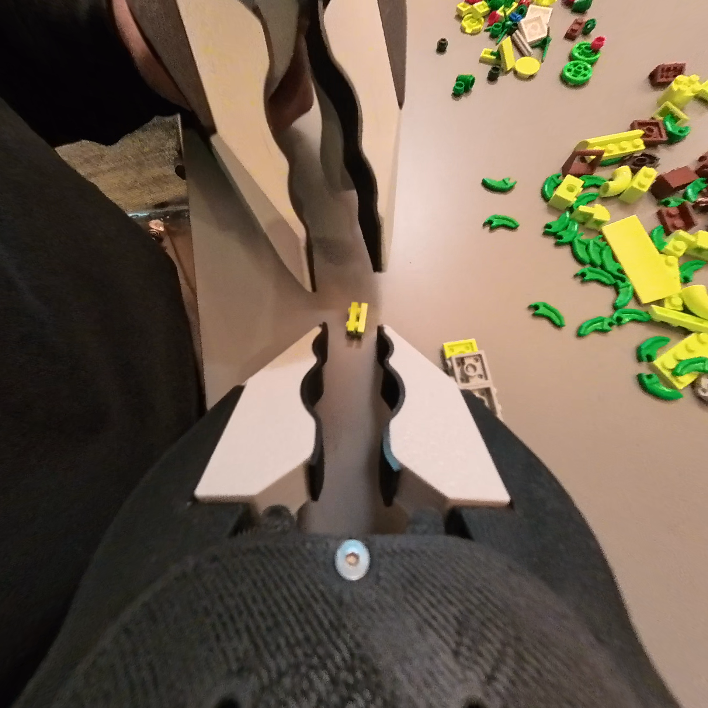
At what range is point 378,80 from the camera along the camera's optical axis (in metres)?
0.12

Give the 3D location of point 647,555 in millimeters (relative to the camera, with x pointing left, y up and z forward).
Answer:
(-125, -85, 126)

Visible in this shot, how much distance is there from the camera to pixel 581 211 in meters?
0.17

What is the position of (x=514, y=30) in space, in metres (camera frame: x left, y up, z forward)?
(-0.114, 0.229, 0.211)

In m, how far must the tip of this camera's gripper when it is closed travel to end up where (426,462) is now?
0.09

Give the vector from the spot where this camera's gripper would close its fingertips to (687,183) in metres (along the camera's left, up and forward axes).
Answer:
(-0.186, 0.080, 0.013)

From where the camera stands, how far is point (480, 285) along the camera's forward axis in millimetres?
164

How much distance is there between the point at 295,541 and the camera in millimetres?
52

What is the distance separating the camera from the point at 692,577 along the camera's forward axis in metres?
0.12

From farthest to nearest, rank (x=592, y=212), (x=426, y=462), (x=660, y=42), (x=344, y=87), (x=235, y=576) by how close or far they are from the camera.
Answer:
(x=660, y=42)
(x=592, y=212)
(x=344, y=87)
(x=426, y=462)
(x=235, y=576)

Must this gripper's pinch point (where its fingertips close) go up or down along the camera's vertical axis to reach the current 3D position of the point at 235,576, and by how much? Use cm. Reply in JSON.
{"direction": "down", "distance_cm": 5.0}

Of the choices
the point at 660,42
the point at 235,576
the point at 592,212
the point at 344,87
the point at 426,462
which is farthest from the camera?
the point at 660,42

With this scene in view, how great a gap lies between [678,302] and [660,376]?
0.04 meters

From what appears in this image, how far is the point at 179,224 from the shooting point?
0.23 m

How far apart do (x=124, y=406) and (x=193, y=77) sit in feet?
0.41

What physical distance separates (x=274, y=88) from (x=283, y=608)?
19.5 cm

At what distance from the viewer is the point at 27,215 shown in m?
0.13

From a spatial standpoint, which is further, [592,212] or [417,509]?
[592,212]

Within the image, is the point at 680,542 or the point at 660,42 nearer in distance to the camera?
the point at 680,542

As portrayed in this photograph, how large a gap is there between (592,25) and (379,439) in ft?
1.04

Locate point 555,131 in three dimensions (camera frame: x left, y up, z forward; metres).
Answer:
(-0.129, 0.142, 0.190)

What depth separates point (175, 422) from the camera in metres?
0.14

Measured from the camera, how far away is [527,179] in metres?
0.18

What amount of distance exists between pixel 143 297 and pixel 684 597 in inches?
10.73

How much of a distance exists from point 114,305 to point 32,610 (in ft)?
0.37

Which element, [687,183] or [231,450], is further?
[687,183]

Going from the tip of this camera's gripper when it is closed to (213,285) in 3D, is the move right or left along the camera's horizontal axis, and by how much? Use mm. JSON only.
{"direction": "left", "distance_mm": 81}
